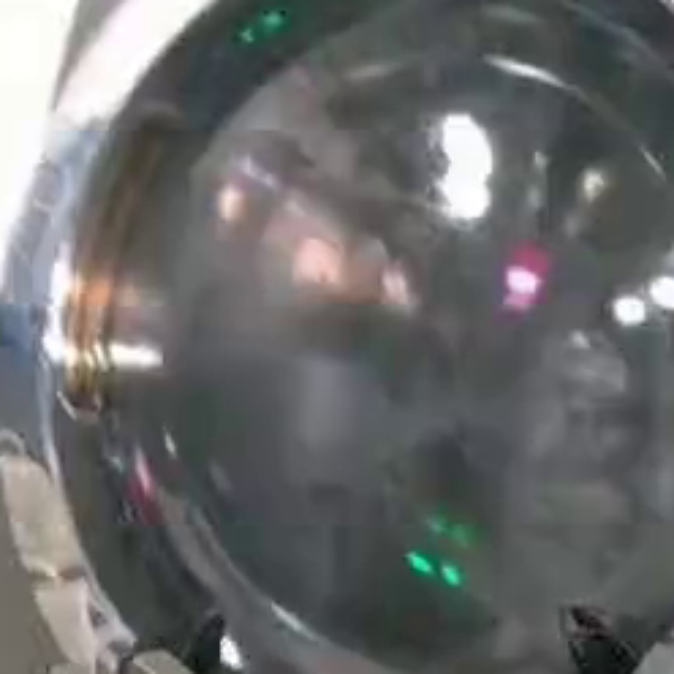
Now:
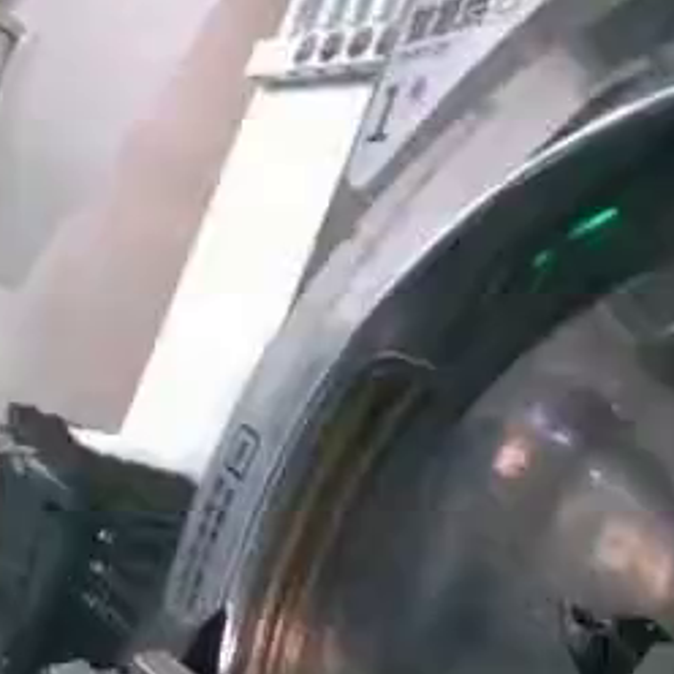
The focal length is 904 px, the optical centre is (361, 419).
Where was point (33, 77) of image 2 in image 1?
out of view
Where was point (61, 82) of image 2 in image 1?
out of view
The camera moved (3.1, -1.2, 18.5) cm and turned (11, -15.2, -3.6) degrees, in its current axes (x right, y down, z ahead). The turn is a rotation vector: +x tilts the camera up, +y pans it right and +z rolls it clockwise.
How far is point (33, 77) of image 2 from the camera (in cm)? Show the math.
In image 1: out of view, so can't triangulate
Estimated depth ≈ 154.8 cm
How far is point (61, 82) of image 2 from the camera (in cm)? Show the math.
In image 1: out of view, so can't triangulate
Estimated depth ≈ 158.5 cm
